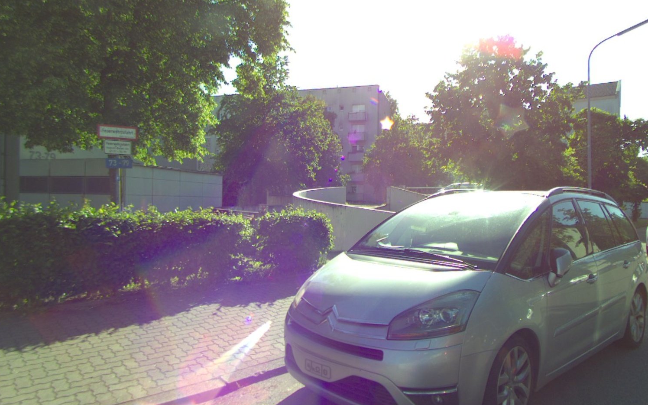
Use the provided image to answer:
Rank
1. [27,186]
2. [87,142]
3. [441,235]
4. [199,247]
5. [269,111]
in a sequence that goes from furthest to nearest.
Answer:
1. [269,111]
2. [27,186]
3. [87,142]
4. [199,247]
5. [441,235]

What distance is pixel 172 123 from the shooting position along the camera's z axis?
985 cm

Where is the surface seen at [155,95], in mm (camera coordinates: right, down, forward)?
(-3606, -2213, 9115)

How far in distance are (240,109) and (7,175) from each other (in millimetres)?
14017

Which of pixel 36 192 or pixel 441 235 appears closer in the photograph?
pixel 441 235

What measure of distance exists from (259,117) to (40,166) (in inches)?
554

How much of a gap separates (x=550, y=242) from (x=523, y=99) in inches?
471

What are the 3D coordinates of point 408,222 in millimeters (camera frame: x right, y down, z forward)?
(888, 204, 4547)

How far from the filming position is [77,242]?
17.9ft

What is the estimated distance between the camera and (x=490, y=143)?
1410cm

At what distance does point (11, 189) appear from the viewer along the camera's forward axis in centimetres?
1473

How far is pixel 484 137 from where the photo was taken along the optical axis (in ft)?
46.7

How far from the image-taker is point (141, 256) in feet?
19.5

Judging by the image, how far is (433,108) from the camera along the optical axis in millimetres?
15236

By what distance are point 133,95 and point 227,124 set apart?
688 inches

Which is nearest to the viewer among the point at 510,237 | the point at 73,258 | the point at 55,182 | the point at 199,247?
the point at 510,237

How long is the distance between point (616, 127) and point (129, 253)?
1105 inches

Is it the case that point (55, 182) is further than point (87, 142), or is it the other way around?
point (55, 182)

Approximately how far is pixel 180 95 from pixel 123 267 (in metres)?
4.35

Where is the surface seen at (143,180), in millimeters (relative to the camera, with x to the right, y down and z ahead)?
(-6097, -723, 14394)

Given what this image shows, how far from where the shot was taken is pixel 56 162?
1408 centimetres

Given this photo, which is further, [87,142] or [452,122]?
[452,122]

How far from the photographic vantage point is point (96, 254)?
221 inches
